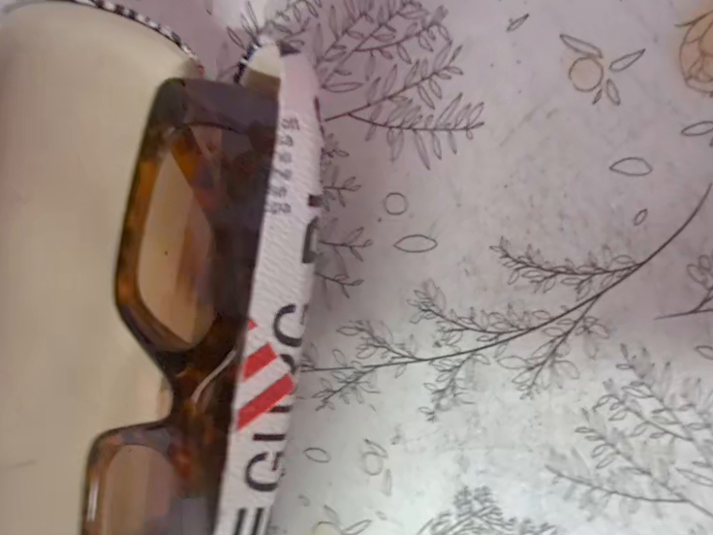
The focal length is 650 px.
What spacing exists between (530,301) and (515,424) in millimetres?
31

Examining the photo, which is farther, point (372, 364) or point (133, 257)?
point (372, 364)

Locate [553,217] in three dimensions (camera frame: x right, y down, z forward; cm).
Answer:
(5.2, -1.2, 16.7)

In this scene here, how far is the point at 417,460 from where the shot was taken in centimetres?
17.6

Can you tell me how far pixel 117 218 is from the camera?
0.168 m

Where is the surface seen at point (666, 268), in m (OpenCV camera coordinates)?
(0.079, 0.001, 0.160)

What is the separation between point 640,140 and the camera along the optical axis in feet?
0.530

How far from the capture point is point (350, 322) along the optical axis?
0.595ft

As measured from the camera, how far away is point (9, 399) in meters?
0.170

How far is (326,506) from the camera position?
184mm

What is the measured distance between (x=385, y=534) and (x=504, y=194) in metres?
0.094

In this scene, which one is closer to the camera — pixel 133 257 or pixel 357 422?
pixel 133 257

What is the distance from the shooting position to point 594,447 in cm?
16.5

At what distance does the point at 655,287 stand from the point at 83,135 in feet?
0.475

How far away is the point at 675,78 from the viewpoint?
6.27 inches

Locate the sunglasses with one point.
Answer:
(172, 309)

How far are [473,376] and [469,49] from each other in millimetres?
80
